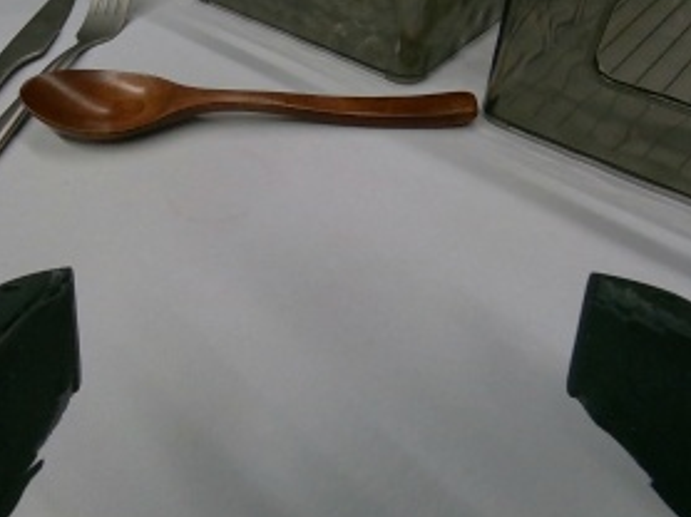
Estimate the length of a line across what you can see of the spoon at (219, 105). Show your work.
Actual size: about 17.6 cm
Opposite edges: (26, 105), (475, 105)
Apparent size = 475 - 26 = 449 px
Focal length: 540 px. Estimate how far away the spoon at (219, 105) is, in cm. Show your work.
Depth = focal length * actual size / apparent size = 540 * 17.6 / 449 = 21.2 cm
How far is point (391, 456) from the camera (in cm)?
13.0
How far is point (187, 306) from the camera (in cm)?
16.5
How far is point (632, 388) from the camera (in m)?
0.074
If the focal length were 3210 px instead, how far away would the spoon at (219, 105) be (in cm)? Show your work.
Depth = focal length * actual size / apparent size = 3210 * 17.6 / 449 = 125.8 cm
